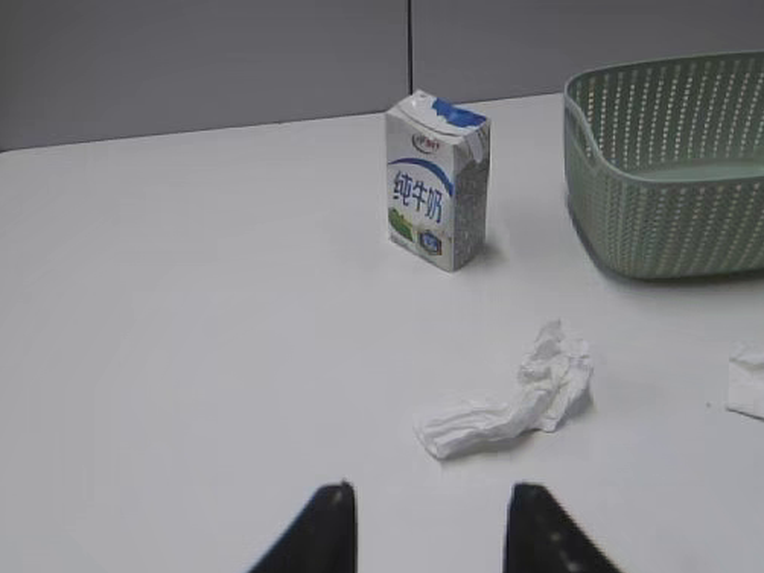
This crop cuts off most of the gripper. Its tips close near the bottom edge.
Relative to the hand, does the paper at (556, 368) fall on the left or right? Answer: right
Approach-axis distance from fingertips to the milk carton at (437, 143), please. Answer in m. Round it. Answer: 0.38 m
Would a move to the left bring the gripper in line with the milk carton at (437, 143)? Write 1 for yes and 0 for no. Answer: 0
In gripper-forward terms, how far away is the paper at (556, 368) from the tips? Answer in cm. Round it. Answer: 30 cm
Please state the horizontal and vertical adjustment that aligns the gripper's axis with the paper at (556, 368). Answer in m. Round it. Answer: 0.08 m to the right, 0.10 m down
